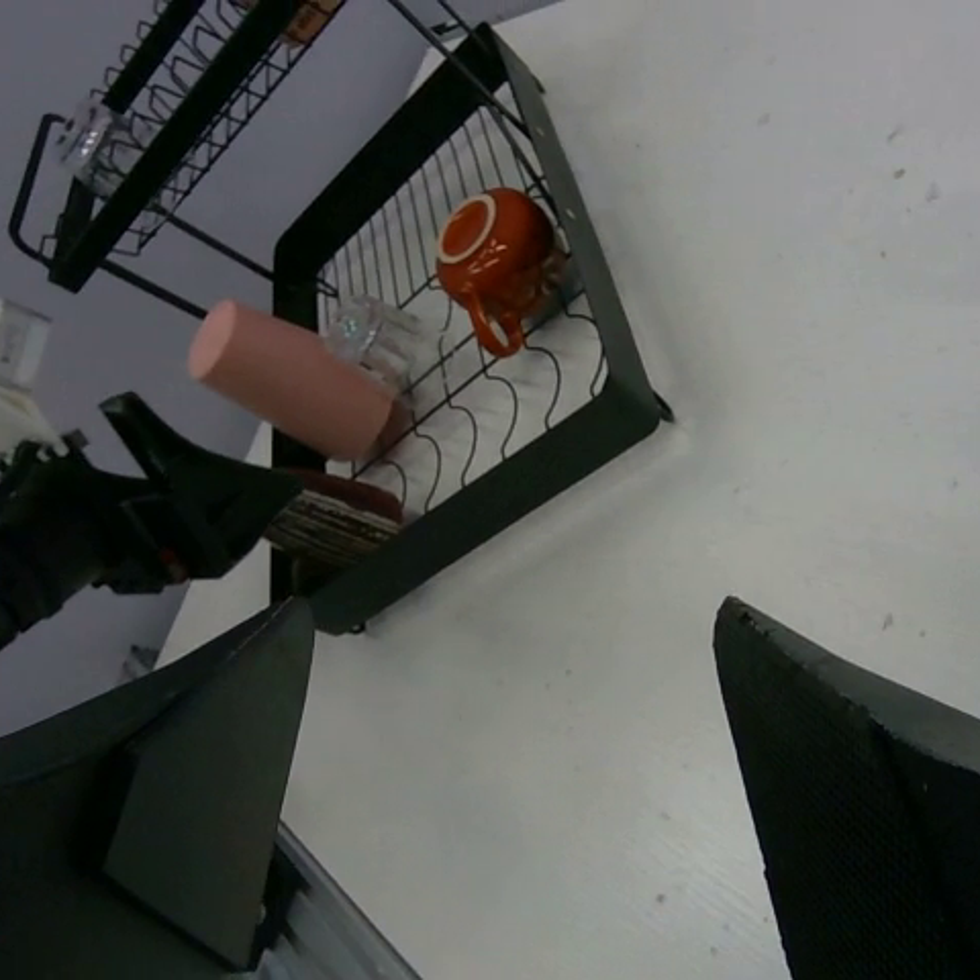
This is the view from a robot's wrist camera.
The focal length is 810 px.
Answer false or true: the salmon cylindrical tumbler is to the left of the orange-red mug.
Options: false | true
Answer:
true
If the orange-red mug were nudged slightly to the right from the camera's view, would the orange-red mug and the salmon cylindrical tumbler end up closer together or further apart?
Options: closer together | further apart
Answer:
further apart
